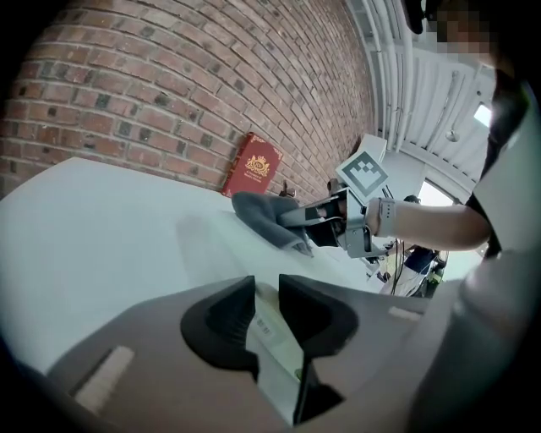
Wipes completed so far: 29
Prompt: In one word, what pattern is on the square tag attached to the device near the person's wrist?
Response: Checkered

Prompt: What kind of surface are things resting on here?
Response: A white tabletop

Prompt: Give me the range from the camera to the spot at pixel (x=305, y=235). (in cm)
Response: Roughly 21.9 centimetres.

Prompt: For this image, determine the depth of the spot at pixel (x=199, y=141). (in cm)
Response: Roughly 37.0 centimetres.

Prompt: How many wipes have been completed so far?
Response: So far, 29 wipes have been completed.

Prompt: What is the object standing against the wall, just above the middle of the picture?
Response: It is a red book with gold decoration on its cover.

